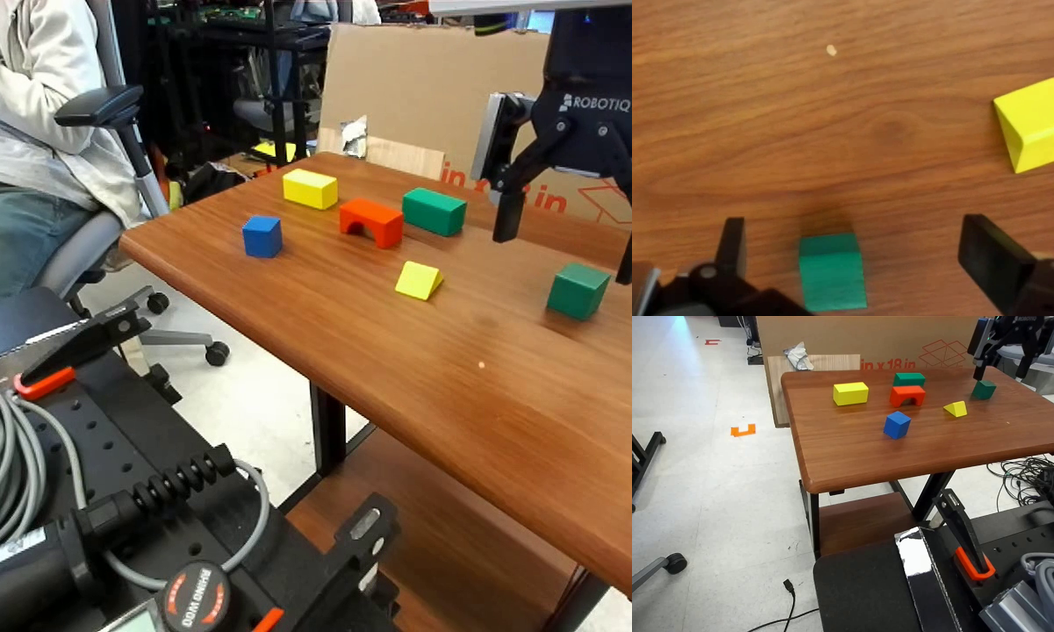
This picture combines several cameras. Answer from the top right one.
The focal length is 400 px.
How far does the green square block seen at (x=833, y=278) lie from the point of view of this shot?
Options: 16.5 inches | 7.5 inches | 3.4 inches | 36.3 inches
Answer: 7.5 inches
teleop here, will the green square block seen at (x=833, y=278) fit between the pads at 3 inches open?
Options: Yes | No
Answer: Yes
